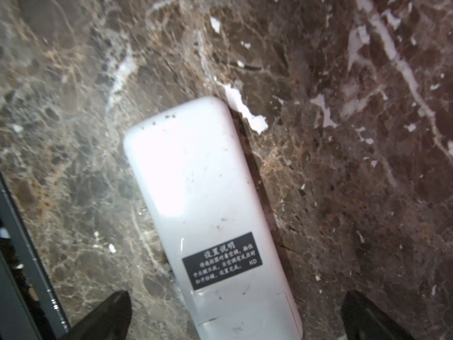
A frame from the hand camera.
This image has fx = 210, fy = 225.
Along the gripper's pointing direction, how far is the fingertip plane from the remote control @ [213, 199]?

2.6 centimetres.

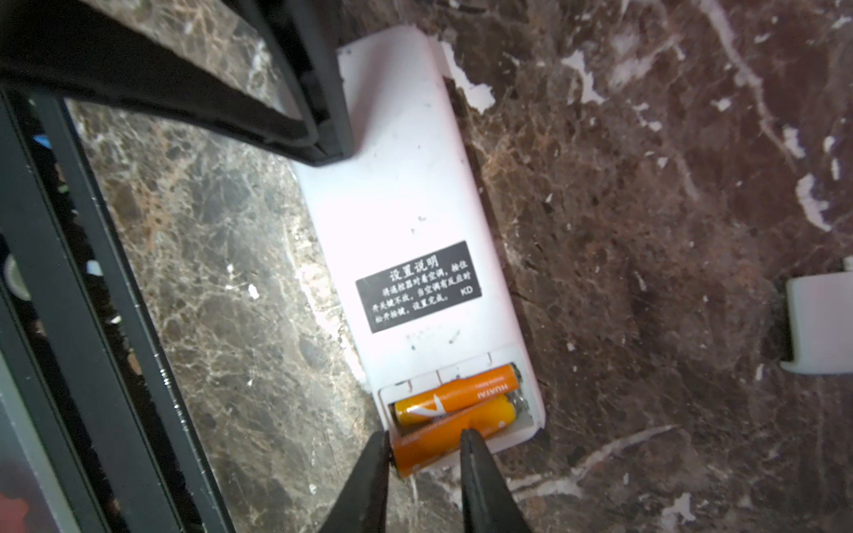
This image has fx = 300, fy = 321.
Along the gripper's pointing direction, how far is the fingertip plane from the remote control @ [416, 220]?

2.9 centimetres.

